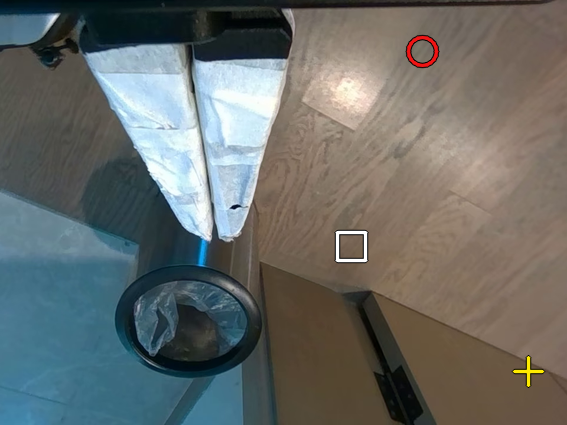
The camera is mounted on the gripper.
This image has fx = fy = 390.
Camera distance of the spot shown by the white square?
About 899mm.
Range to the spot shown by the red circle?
About 713mm.
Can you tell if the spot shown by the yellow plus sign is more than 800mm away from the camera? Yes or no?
Yes.
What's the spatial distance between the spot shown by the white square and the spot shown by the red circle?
About 425mm.
